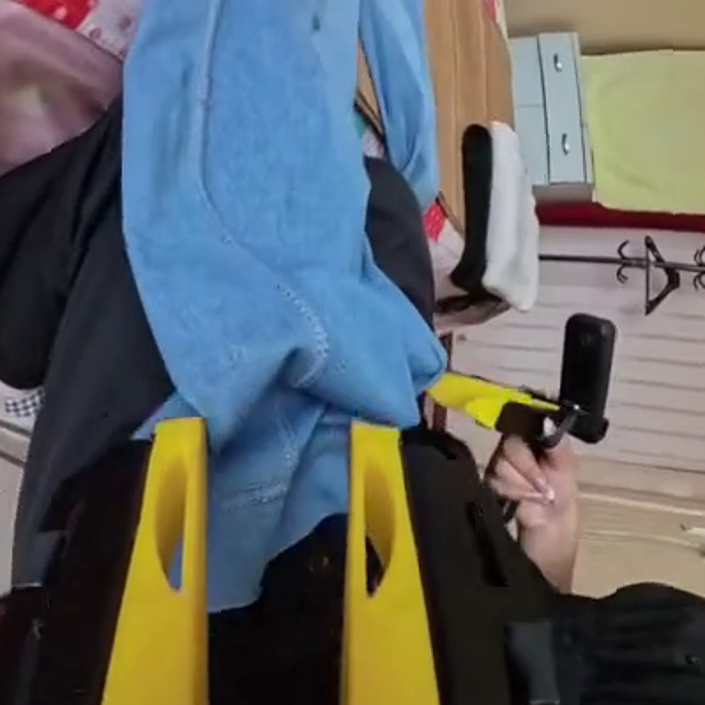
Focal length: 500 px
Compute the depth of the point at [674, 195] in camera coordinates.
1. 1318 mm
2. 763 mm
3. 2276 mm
3
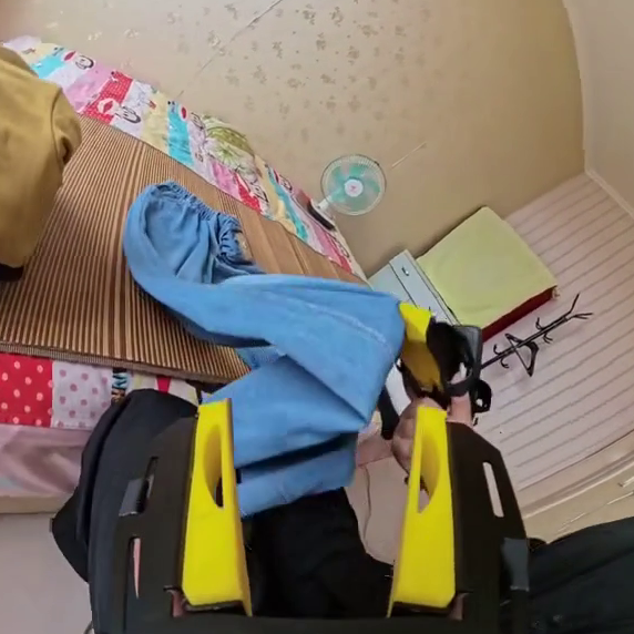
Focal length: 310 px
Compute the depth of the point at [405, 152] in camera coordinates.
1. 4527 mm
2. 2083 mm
2
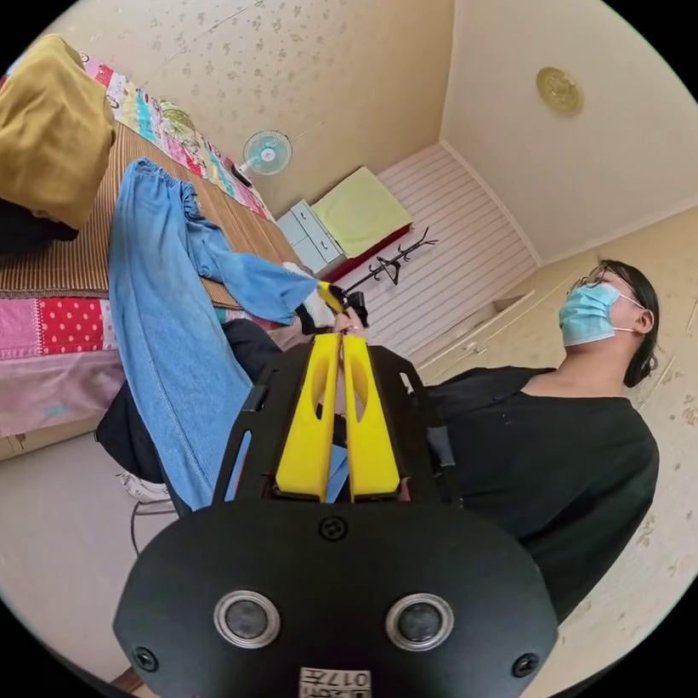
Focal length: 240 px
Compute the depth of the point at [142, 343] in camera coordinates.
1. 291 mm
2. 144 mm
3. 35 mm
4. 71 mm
1
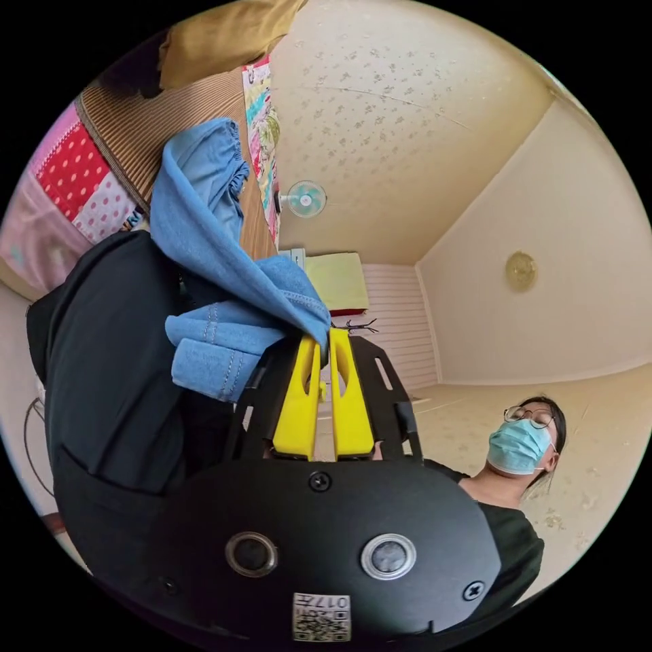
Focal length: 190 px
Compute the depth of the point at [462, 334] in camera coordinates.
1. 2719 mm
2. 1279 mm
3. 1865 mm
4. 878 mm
1
